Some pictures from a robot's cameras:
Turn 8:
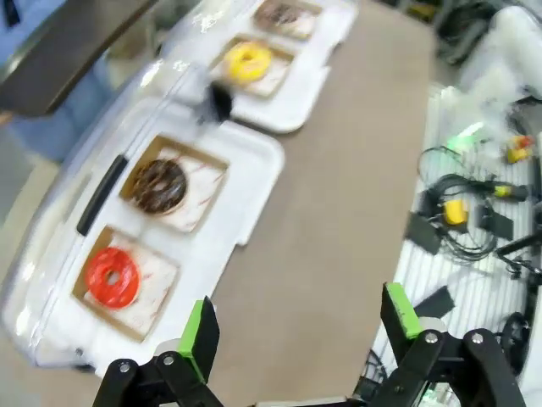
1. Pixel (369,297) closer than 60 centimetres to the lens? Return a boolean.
true
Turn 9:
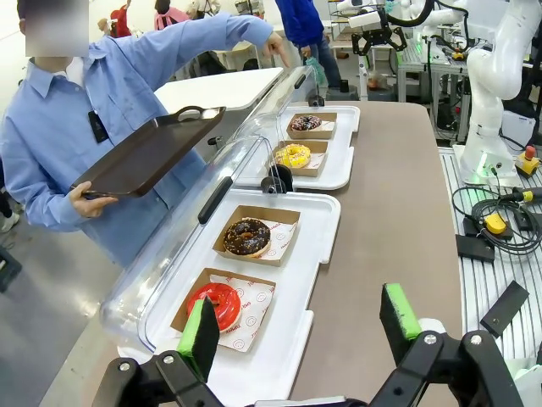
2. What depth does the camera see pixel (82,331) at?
From the lens, pixel (82,331) is about 153.7 centimetres away.
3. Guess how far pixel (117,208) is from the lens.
Pixel (117,208) is at a depth of 65.9 centimetres.
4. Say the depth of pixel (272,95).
Measured from the camera, pixel (272,95) is 73.4 centimetres away.
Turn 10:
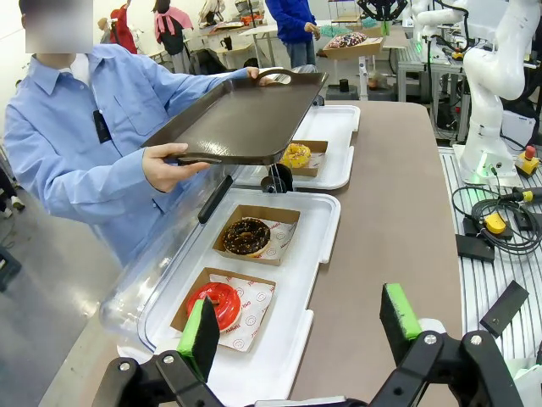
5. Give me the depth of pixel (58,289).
The distance from the camera to pixel (58,289) is 181.1 centimetres.
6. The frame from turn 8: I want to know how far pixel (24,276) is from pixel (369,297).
The straight-line distance between pixel (24,276) and pixel (369,297) is 48.3 centimetres.
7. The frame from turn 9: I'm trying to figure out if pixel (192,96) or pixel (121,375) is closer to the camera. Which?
Comparing pixel (192,96) and pixel (121,375), the smaller distance from the camera belongs to pixel (121,375).
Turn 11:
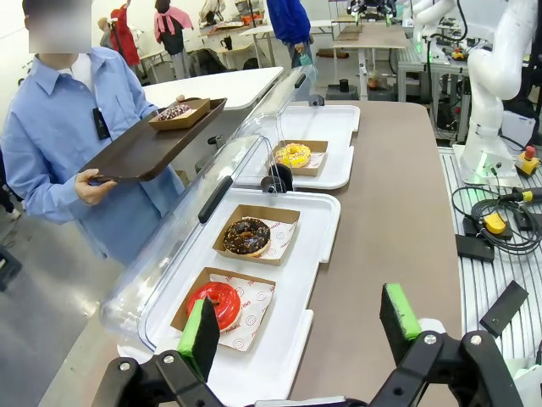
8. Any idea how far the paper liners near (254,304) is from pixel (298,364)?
The real-world distance between the paper liners near (254,304) and pixel (298,364) is approximately 13.5 centimetres.
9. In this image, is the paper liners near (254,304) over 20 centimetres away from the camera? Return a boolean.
true
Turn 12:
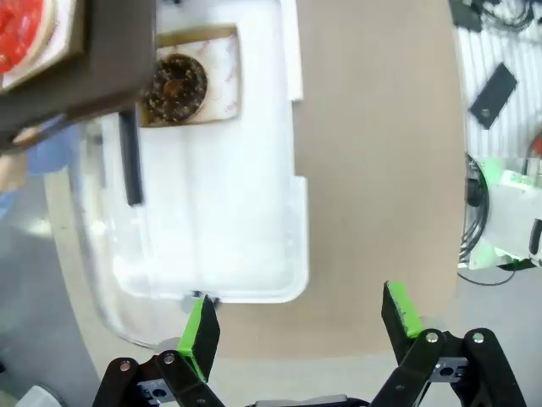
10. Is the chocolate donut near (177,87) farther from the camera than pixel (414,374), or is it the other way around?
Between the chocolate donut near (177,87) and pixel (414,374), the more distant from the lens is the chocolate donut near (177,87).
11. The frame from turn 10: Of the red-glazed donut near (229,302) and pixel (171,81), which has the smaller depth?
Of the red-glazed donut near (229,302) and pixel (171,81), the one in front from the camera's view is the red-glazed donut near (229,302).
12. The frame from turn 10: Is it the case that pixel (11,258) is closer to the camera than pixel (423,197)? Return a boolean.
false
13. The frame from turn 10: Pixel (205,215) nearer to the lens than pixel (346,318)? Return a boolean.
true
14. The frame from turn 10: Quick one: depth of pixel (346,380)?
Pixel (346,380) is at a depth of 38.2 centimetres.
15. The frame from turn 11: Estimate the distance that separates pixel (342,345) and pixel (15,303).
Pixel (15,303) lies at a distance from pixel (342,345) of about 258.2 centimetres.
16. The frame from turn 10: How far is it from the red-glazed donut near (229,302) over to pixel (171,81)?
The red-glazed donut near (229,302) and pixel (171,81) sit about 57.7 centimetres from each other.
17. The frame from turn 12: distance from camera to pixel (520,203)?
The camera is separated from pixel (520,203) by 41.9 centimetres.
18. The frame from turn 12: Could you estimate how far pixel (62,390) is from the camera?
Looking through the camera, pixel (62,390) is about 183.1 centimetres away.
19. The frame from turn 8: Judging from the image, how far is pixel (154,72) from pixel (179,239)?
A string stretched from pixel (154,72) to pixel (179,239) would measure 24.8 centimetres.
